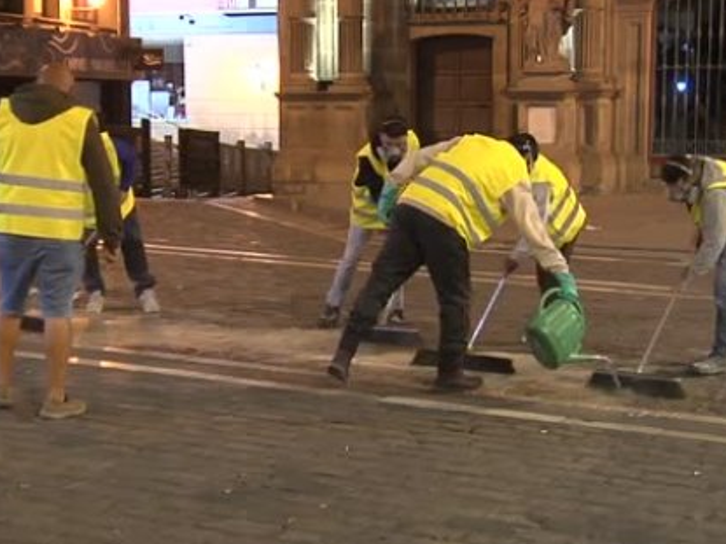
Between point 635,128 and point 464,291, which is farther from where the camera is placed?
point 635,128

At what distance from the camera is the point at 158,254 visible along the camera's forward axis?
1388 cm

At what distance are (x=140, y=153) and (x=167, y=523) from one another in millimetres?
22383

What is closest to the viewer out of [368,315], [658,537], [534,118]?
[658,537]

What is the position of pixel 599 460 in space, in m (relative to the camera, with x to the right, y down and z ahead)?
(1.06, 0.85, 6.11)

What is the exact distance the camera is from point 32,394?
283 inches

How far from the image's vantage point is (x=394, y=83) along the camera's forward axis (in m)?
22.2

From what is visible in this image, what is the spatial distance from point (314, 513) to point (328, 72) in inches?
641

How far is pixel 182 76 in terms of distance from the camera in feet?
141

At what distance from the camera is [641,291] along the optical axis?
39.0 ft

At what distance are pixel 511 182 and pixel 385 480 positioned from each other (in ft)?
7.08

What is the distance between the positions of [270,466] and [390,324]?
11.7ft

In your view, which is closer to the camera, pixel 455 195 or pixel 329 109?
pixel 455 195

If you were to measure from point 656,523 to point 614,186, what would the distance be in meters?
16.5

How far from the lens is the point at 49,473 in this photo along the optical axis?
5.68m

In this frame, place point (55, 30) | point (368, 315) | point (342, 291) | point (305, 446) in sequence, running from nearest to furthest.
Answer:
1. point (305, 446)
2. point (368, 315)
3. point (342, 291)
4. point (55, 30)

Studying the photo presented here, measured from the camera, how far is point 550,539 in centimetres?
499

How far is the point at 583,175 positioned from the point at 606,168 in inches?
18.3

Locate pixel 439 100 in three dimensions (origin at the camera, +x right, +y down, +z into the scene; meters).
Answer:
(1.31, -2.92, 23.08)

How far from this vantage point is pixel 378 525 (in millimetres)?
5097

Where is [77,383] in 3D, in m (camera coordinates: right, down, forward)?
(-1.58, 0.62, 7.50)

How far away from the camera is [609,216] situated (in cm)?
1818

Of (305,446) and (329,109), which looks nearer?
(305,446)
